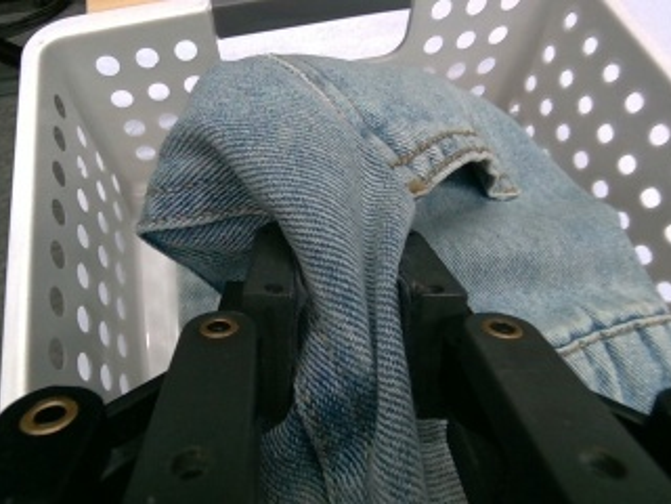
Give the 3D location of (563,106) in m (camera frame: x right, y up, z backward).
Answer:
(0.095, 0.061, -0.198)

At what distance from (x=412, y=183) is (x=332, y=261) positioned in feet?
0.12

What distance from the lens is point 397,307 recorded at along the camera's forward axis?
0.285ft

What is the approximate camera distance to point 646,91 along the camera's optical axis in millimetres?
162

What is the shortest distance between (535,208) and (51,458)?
0.14 meters

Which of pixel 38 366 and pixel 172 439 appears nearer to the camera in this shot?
pixel 172 439

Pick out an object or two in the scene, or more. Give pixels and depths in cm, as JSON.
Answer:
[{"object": "denim", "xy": [351, 347], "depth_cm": 8.0}]

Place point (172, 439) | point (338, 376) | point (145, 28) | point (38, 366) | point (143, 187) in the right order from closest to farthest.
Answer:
point (172, 439)
point (338, 376)
point (38, 366)
point (145, 28)
point (143, 187)

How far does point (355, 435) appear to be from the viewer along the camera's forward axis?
0.261 feet

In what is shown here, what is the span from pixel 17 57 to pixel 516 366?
145.2 cm

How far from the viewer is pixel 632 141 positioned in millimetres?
171

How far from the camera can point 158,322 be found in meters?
0.20

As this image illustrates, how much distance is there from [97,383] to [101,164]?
3.79 inches

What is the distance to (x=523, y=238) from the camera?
142 mm

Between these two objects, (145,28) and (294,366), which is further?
(145,28)

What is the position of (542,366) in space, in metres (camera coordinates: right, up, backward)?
(0.029, -0.016, -0.067)

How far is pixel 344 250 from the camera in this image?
87mm

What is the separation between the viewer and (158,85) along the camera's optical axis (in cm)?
18.1
